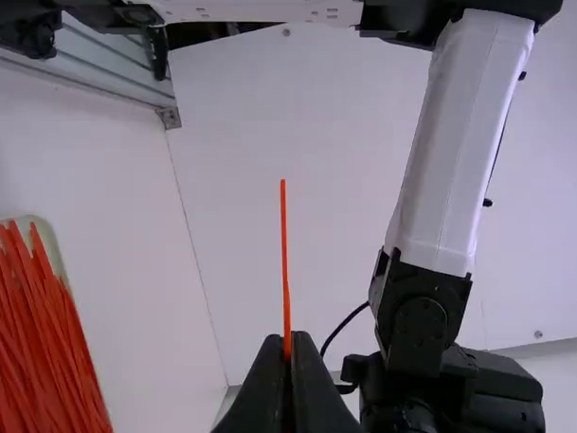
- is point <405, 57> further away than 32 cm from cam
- Yes
